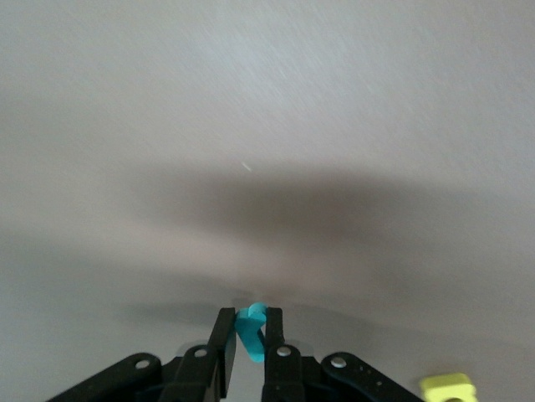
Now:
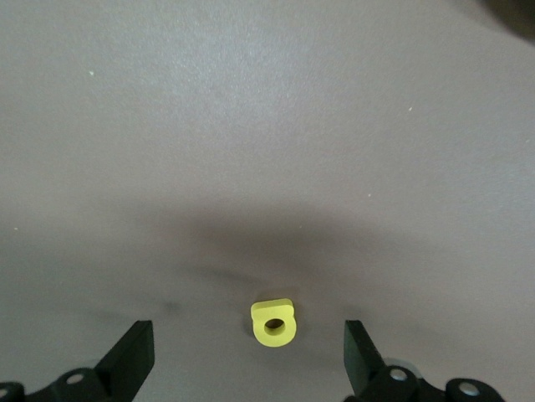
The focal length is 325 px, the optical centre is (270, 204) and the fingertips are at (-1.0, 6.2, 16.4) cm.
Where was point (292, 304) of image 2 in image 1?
[468, 382]
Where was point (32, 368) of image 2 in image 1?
out of view
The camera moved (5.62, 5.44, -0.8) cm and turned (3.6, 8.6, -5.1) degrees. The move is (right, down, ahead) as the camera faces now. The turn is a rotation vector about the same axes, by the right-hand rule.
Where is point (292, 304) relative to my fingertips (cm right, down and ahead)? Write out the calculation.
Match in image 1: (468, 382)
Lens distortion: small
Without the rotation = (468, 382) rotated by (-3.6, -8.6, 5.1) degrees = (396, 410)
Shift in y = 410 - 304 = 106 px
Pixels from centre = 410 - 204 = 206 px
Depth = (focal length · move down - pixels from centre · move ahead) / shift = (325 · 5.44 - 206 · (-0.8)) / 106 = (1768 - (-164.8)) / 106 = 1932.8 / 106 = 18.2 cm
Right of the camera = (x - centre x) · depth / focal length = (292 - 270) · 18.2 / 325 = 1.2 cm
Down from the camera = (y - centre y) · depth / focal length = (304 - 204) · 18.2 / 325 = 5.6 cm
Offset = (right, down, depth) - fingertips = (1.2, 5.6, 18.2) - (-1.0, 6.2, 16.4) = (2.2, -0.6, 1.8) cm
Would closing now pinch that exact spot? no
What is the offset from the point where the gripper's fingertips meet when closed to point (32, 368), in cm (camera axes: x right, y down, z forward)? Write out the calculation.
Match in image 1: out of view, so can't triangulate
Depth ≈ 18.4 cm
Right of the camera ≈ -13.6 cm
Down from the camera ≈ 9.4 cm
Offset = (right, down, depth) - fingertips = (-13.6, 9.4, 18.4) - (-1.0, 6.2, 16.4) = (-12.6, 3.2, 2.0) cm
Would closing now pinch that exact spot? no
